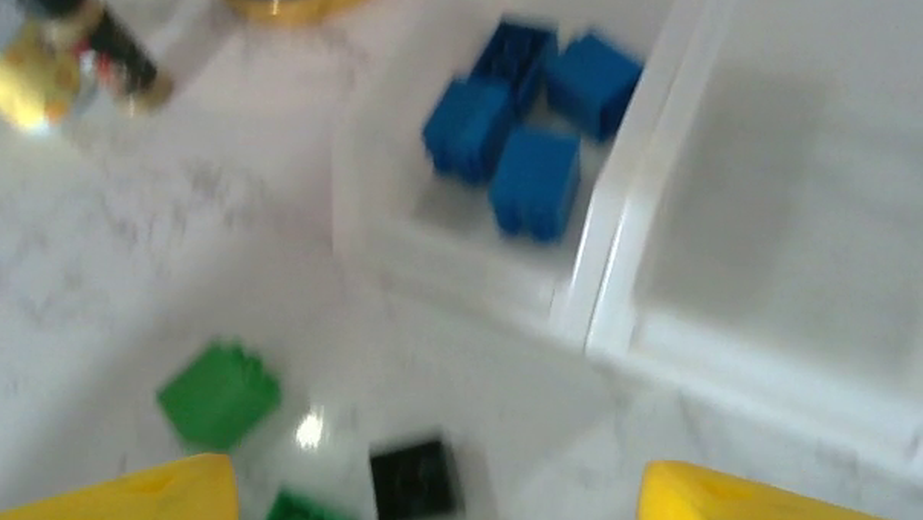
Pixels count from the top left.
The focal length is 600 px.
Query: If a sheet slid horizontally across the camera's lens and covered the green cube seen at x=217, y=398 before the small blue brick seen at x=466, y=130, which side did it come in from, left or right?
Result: Left.
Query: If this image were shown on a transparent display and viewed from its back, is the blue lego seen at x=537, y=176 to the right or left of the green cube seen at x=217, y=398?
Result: Left.
